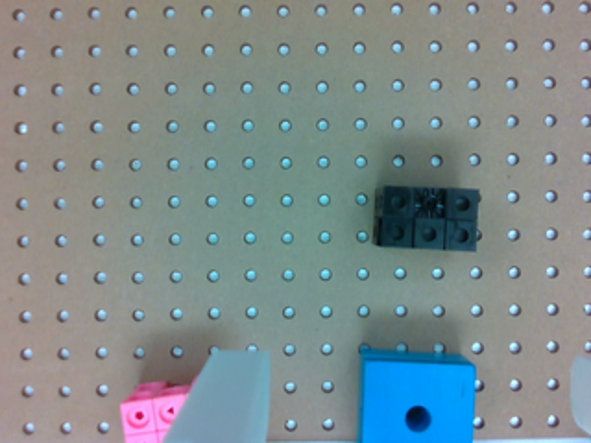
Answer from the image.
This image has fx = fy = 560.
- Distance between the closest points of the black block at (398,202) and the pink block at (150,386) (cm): 17.6 centimetres
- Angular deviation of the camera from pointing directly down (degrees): 1°
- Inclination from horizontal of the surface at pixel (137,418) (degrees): 3°
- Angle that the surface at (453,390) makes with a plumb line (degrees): 89°
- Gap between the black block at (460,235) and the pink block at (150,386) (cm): 19.9 centimetres
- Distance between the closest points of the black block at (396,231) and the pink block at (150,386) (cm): 16.6 centimetres
